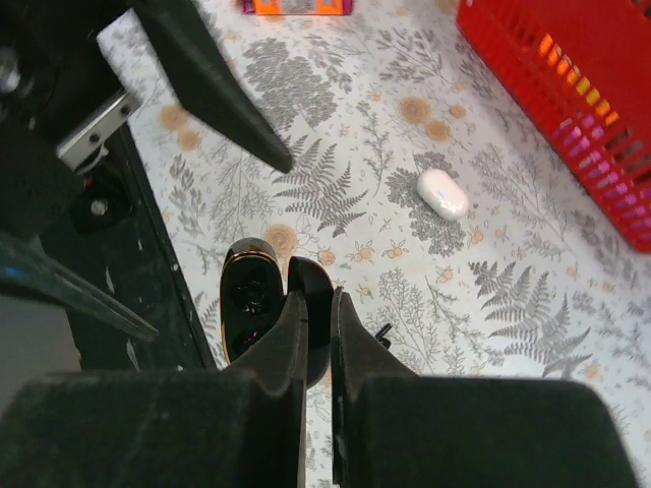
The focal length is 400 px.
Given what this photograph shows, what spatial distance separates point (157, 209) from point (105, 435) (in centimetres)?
48.0

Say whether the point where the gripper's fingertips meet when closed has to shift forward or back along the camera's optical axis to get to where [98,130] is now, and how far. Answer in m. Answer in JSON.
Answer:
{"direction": "forward", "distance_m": 0.037}

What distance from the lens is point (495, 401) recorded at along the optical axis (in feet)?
0.108

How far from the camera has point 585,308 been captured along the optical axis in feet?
1.424

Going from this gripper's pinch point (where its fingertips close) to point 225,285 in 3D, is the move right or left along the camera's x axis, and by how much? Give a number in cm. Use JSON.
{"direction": "left", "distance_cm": 3.5}

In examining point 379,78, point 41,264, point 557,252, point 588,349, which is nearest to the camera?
point 41,264

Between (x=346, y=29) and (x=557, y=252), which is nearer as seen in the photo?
(x=557, y=252)

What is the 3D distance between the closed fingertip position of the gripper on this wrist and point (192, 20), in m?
0.119

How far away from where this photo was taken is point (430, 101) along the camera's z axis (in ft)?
1.661

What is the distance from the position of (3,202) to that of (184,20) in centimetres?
10.3

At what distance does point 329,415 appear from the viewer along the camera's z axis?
40.7 cm

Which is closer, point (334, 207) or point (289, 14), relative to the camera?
point (334, 207)

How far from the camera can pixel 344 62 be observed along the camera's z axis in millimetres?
523

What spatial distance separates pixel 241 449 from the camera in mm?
37

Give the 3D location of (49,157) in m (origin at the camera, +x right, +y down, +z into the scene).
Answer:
(-0.116, -0.038, 0.165)

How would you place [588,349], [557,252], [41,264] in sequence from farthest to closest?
[557,252] → [588,349] → [41,264]

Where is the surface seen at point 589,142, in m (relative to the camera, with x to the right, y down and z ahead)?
(0.287, -0.115, 0.430)

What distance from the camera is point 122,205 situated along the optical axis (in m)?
0.468

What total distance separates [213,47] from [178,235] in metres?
0.334

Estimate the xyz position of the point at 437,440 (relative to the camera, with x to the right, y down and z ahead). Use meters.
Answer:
(0.009, 0.015, 0.031)

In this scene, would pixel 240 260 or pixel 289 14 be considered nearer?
pixel 240 260

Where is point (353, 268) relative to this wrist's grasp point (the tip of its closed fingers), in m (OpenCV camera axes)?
(0.032, 0.004, 0.299)

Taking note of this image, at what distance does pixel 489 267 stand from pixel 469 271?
24 millimetres

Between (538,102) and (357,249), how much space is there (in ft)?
0.905

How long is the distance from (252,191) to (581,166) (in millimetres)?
383

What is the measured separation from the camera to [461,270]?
1.465 ft

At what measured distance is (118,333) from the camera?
43.0cm
